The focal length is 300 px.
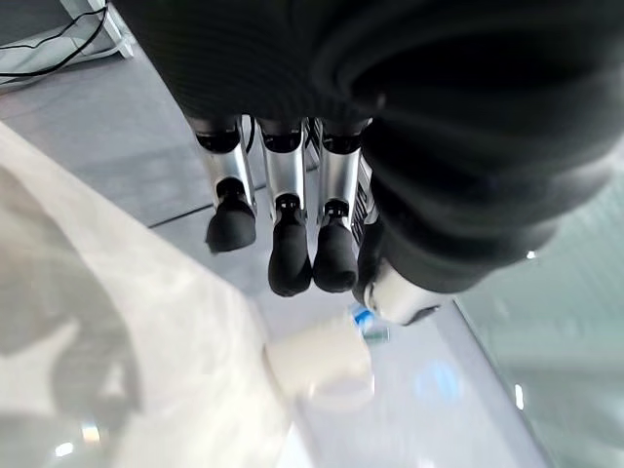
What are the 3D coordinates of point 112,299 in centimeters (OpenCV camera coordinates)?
(-7.0, 1.6, 10.4)

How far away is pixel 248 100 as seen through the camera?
73 millimetres

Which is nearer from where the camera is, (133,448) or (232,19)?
(232,19)

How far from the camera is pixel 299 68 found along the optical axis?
0.061 meters

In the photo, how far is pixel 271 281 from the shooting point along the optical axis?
0.460ft

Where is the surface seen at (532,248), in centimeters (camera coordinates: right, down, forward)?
(5.0, -0.1, 7.1)

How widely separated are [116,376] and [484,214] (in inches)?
4.29

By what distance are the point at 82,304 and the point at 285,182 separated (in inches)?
3.62

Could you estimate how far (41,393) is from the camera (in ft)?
0.225

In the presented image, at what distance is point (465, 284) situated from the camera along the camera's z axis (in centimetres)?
9.2

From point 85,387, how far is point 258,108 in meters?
0.085

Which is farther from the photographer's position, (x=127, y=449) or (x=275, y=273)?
(x=275, y=273)

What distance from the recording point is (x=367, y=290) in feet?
0.435

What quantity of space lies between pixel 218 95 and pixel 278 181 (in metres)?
0.074

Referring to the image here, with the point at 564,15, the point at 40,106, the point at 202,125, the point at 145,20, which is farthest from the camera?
the point at 40,106

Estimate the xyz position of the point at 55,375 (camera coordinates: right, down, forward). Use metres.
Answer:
(-0.064, 0.030, 0.074)

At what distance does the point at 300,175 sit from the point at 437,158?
96mm

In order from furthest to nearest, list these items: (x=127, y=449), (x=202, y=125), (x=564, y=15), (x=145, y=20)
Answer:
(x=202, y=125) → (x=127, y=449) → (x=145, y=20) → (x=564, y=15)

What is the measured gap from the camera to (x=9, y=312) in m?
0.068

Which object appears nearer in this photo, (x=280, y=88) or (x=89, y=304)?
(x=280, y=88)

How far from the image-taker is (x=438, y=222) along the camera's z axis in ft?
0.232

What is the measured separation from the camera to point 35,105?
0.588 meters
